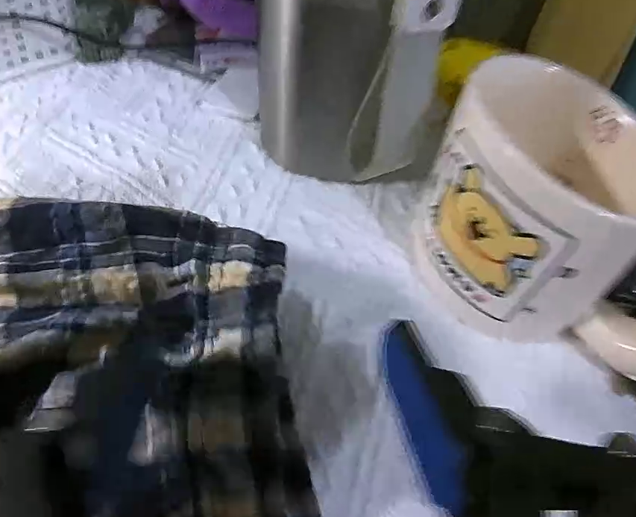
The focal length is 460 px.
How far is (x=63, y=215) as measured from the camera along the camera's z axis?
149 mm

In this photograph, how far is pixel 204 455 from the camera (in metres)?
0.120

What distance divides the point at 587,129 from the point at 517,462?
170 mm

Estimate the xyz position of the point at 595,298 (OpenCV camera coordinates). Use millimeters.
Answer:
(113, 19, 163)

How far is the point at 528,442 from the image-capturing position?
75mm

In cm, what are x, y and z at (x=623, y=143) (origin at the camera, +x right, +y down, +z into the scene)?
(13.8, -4.6, 16.7)

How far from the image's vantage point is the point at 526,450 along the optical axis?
0.241 feet

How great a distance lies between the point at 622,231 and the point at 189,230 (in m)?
0.144

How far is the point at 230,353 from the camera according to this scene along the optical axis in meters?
0.133

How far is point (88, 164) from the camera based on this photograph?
0.208 meters

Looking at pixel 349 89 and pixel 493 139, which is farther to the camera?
pixel 349 89

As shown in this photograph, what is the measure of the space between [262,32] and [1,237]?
137 millimetres

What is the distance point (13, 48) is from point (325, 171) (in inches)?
8.60

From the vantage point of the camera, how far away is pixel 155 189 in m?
0.205

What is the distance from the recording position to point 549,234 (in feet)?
0.443

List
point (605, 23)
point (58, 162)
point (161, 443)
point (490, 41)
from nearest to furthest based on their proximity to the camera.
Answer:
1. point (161, 443)
2. point (58, 162)
3. point (605, 23)
4. point (490, 41)

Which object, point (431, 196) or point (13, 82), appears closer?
point (431, 196)
